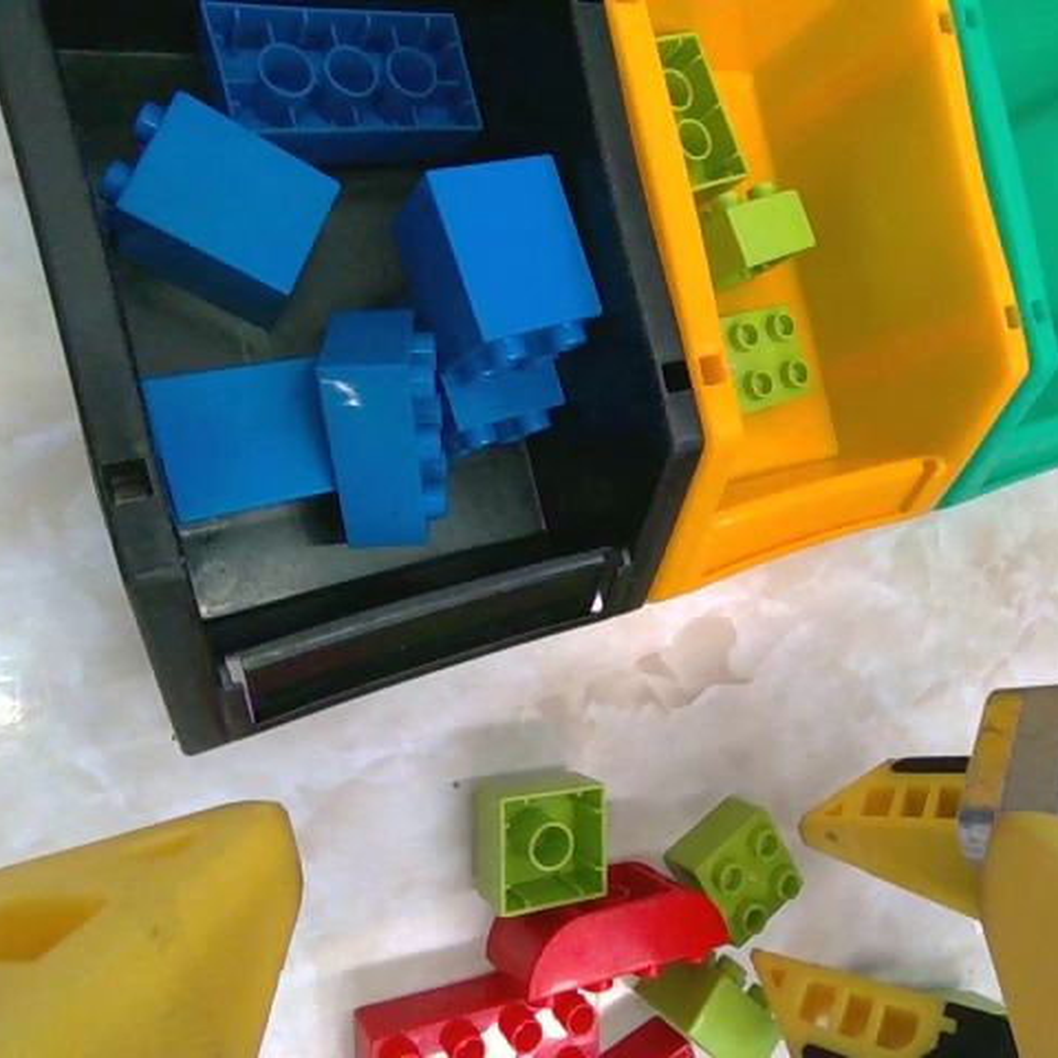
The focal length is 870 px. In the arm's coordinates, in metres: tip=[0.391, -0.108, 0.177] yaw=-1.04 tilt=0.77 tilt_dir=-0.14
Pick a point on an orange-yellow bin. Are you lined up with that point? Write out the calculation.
Orange-yellow bin: pixel (840, 89)
Where the gripper would land, going straight down: (327, 723)
Gap right in the picture: about 0.140 m
Gap up in the picture: about 0.201 m
Picture right, in the arm's axes = (cos(yaw), sin(yaw)) = (cos(-1.04), sin(-1.04)) = (0.506, -0.862)
Picture up, in the arm's axes = (-sin(yaw), cos(yaw)) = (0.862, 0.506)
Move = gap right * picture right + gap up * picture up = 0.140 * (0.506, -0.862) + 0.201 * (0.862, 0.506) = (0.244, -0.019) m
Target = tip + move = (0.391, -0.108) + (0.244, -0.019) = (0.635, -0.127) m
Length of the move = sqrt(0.244^2 + (-0.019)^2) = 0.245 m
Lined up (within 0.02 m)? 0.245 >= 0.02, so no
